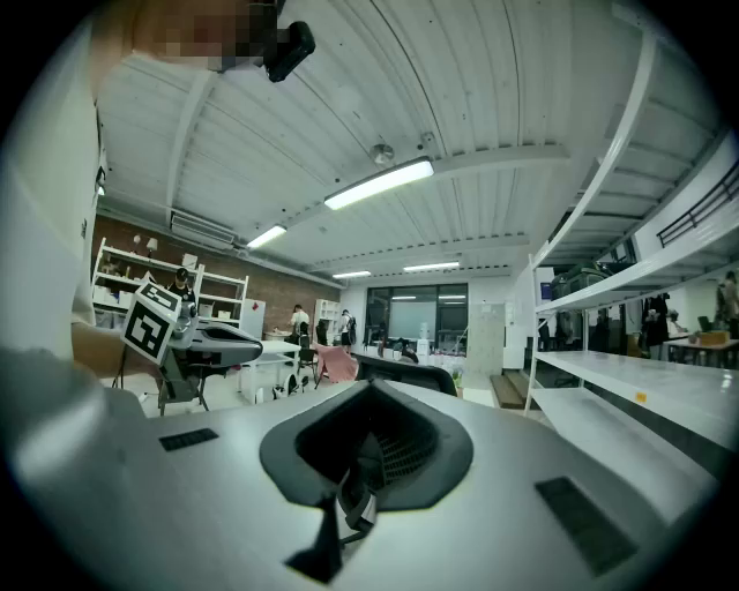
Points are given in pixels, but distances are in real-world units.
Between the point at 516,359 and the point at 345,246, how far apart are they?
4.88 metres

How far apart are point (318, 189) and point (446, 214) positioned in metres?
1.90

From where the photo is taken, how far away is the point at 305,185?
78.08 inches

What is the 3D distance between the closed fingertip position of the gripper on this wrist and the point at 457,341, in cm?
548.0

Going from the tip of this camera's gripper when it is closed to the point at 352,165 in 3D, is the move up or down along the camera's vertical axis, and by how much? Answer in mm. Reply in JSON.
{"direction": "up", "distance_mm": 1495}

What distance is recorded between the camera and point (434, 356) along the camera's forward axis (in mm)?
4779

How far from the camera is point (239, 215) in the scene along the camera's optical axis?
2.55m

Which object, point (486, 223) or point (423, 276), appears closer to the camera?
point (486, 223)

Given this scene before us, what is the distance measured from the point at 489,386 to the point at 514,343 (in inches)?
49.12

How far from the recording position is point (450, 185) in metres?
1.83

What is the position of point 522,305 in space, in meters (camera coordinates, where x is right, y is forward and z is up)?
(3.950, 3.742, -0.279)

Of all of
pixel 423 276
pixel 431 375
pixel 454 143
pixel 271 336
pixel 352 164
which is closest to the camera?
pixel 431 375

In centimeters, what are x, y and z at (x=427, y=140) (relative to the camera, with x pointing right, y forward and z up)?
(52.2, 126.9, 143.5)

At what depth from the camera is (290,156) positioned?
4.968ft

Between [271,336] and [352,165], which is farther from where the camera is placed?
[271,336]

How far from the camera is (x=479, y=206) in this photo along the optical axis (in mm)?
2095

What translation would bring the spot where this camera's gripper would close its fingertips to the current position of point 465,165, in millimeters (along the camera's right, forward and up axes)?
(904, 1215, 1282)

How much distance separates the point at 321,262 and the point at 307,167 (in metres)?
3.41

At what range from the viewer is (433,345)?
509.6 centimetres

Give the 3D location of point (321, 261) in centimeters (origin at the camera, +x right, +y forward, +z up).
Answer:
(-143.9, 488.3, 95.9)

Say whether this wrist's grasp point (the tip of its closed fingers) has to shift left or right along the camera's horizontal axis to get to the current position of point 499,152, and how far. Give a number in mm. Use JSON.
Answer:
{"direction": "right", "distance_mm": 1216}

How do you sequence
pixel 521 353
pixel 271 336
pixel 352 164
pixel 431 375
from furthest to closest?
pixel 271 336, pixel 521 353, pixel 352 164, pixel 431 375

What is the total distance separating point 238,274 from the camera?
375.1cm

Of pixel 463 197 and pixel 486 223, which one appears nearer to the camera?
pixel 463 197

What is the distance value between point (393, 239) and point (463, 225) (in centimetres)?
135.4

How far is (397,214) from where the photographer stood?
8.369ft

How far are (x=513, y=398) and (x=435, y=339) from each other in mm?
3005
